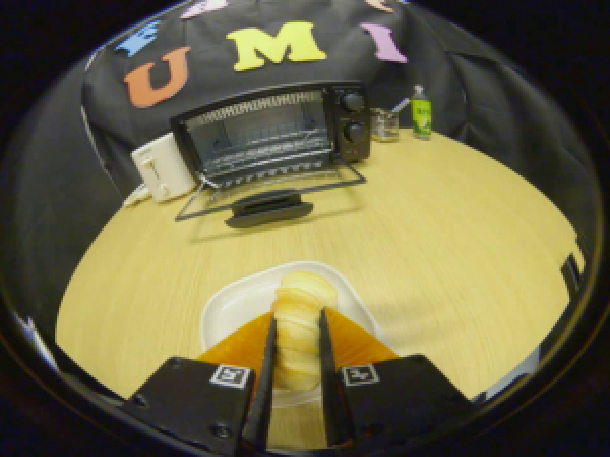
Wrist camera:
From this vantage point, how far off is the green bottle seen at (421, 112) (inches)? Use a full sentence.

In this image, the depth of the green bottle seen at (421, 112) is roughly 16.5 inches.

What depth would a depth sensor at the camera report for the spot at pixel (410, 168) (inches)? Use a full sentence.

The z-distance from the camera to the spot at pixel (410, 168) is 13.3 inches.

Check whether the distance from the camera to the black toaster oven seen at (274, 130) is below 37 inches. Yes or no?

Yes

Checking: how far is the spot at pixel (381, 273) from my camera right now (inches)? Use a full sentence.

As far as I can tell, the spot at pixel (381, 273) is 6.8 inches from the camera.

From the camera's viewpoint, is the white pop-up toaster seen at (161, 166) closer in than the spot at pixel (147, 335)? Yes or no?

No

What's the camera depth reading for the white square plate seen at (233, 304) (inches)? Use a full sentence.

Along the camera's viewing axis, the white square plate seen at (233, 304) is 6.6 inches out.

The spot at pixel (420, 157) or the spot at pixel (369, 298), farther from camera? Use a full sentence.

Checking the spot at pixel (420, 157) against the spot at pixel (369, 298), the farther from the camera turns out to be the spot at pixel (420, 157).

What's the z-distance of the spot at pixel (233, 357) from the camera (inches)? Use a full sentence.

The depth of the spot at pixel (233, 357) is 3.0 inches.

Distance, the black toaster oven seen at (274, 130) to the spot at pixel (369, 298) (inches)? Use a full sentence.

The black toaster oven seen at (274, 130) and the spot at pixel (369, 298) sit about 19.9 inches from each other.

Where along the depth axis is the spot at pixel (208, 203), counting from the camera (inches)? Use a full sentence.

The camera sees the spot at pixel (208, 203) at a depth of 13.3 inches.

